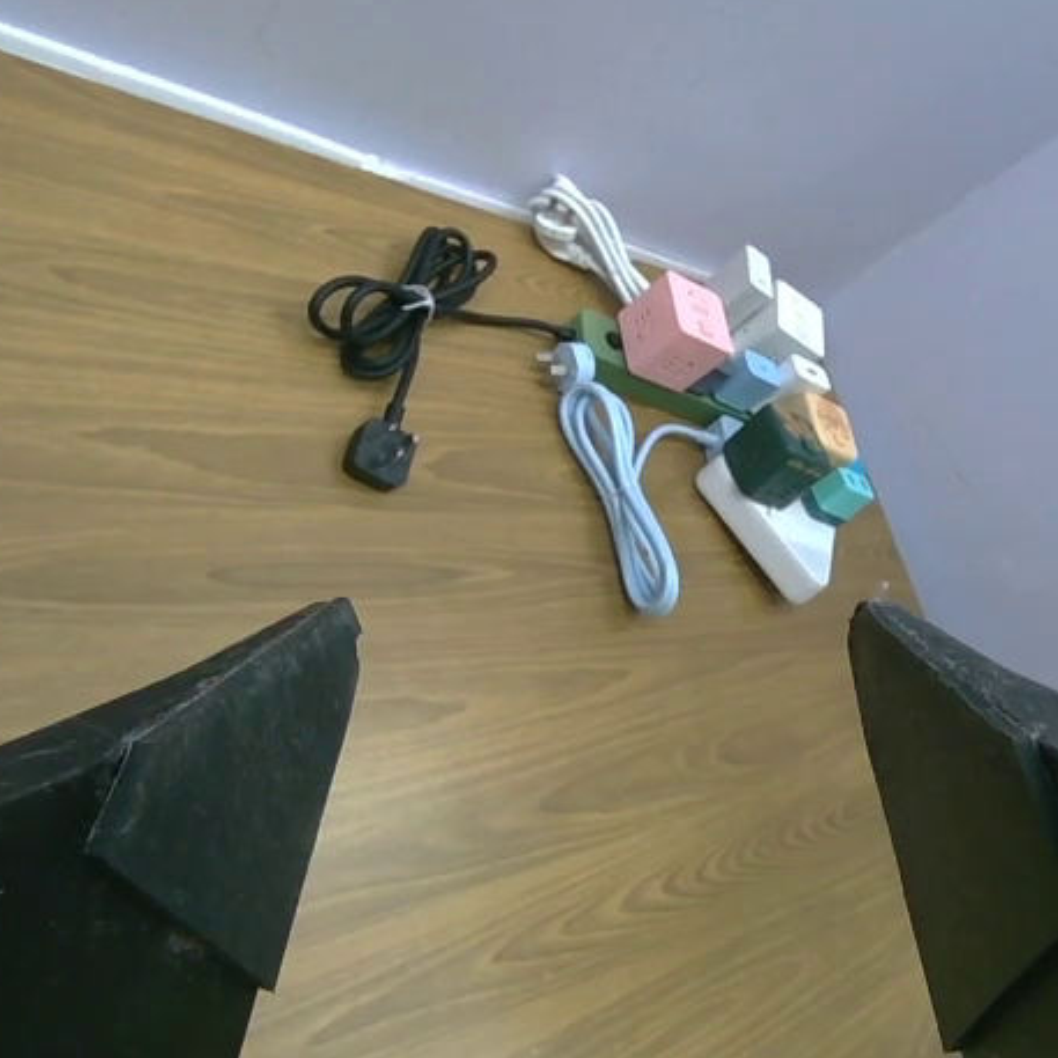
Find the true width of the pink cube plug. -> Something like 89 millimeters.
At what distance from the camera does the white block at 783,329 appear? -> It's roughly 769 millimeters from the lens.
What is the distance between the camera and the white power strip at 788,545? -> The depth is 718 millimeters.
